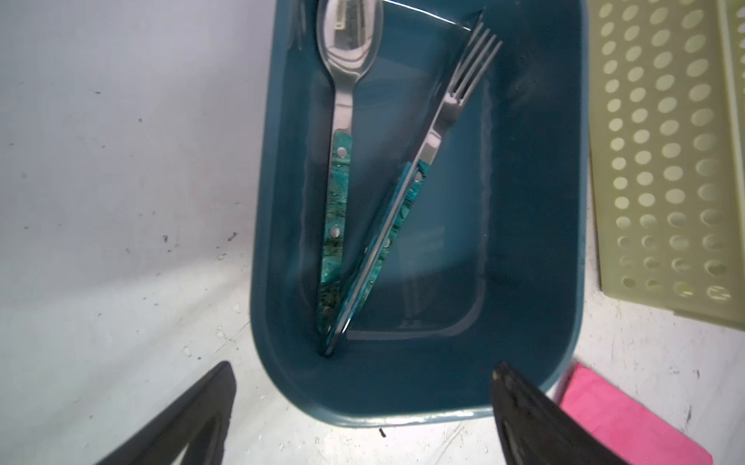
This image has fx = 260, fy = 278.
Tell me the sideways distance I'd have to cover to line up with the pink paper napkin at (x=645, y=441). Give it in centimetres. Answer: 25.0cm to the right
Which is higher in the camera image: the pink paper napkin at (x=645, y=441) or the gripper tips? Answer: the gripper tips
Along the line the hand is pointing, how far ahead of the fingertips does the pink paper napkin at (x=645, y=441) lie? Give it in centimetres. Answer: 6.4cm
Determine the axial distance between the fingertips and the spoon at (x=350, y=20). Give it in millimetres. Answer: 136mm
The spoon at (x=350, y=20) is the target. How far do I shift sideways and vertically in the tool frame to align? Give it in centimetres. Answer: 0.7cm to the left, then 12.3cm up
